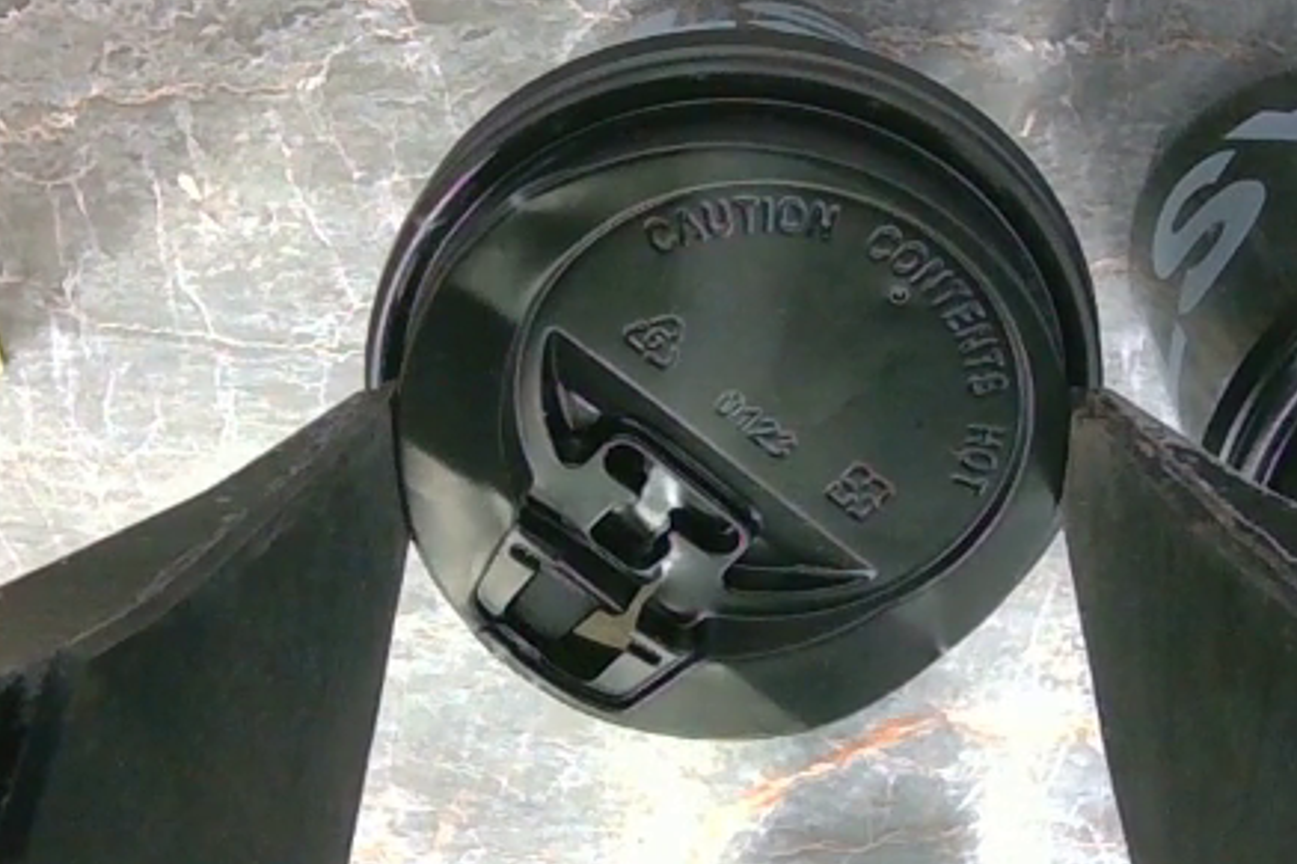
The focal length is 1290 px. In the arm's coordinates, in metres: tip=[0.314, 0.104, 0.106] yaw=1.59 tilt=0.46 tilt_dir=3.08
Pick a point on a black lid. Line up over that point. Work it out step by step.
Black lid: at (734, 319)
Going straight down, the gripper lands at: (736, 415)
Error right in the image ≈ -0.001 m
Error up in the image ≈ 0.015 m
Image right, in the arm's axes = (cos(yaw), sin(yaw)) = (cos(1.59), sin(1.59)) = (-0.019, 1.000)
Image up, in the arm's axes = (-sin(yaw), cos(yaw)) = (-1.000, -0.019)
Move = error right × image right + error up × image up = -0.001 × (-0.019, 1.000) + 0.015 × (-1.000, -0.019) = (-0.015, -0.001) m
Target = tip + move = (0.314, 0.104) + (-0.015, -0.001) = (0.299, 0.103) m
Distance to move = √((-0.015)² + (-0.001)²) = 0.015 m
Lined up to begin with (within 0.02 m)? 0.015 < 0.02, so yes
